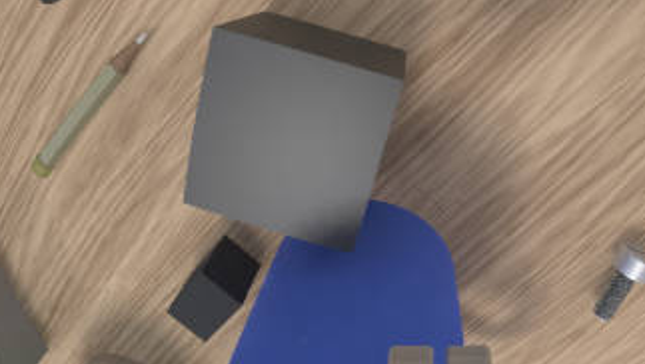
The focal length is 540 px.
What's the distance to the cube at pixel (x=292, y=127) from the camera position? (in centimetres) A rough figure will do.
15 cm
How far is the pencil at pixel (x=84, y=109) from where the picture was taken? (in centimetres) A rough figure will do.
21 cm
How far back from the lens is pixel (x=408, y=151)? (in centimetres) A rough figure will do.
20 cm
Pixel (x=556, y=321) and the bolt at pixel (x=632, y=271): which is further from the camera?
pixel (x=556, y=321)
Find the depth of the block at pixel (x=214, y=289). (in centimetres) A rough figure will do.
20 cm
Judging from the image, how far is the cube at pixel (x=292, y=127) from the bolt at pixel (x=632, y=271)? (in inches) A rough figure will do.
6 in
